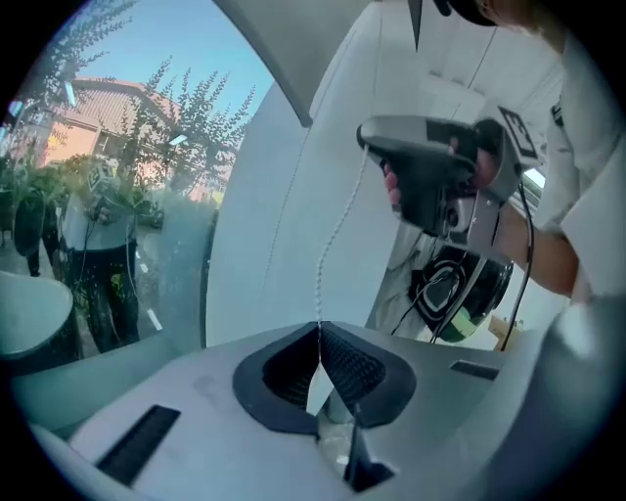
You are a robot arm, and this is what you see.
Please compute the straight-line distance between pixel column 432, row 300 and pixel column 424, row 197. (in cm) 51.7 centimetres
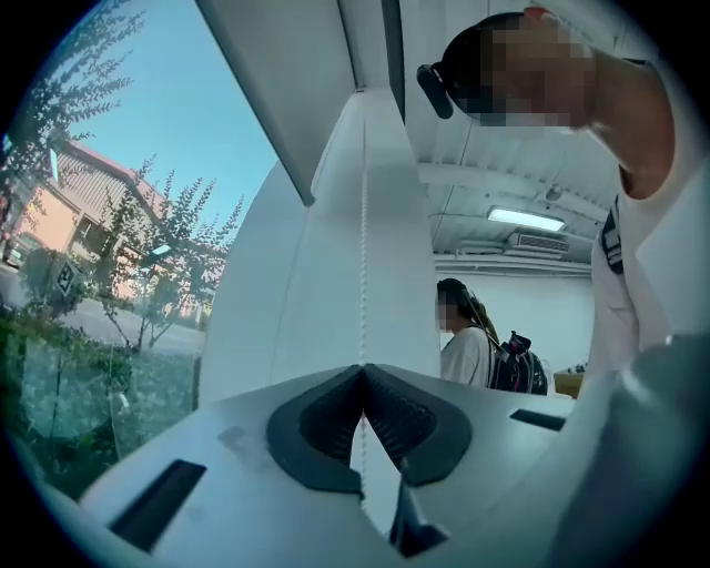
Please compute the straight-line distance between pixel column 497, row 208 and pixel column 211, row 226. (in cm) 371.7 centimetres
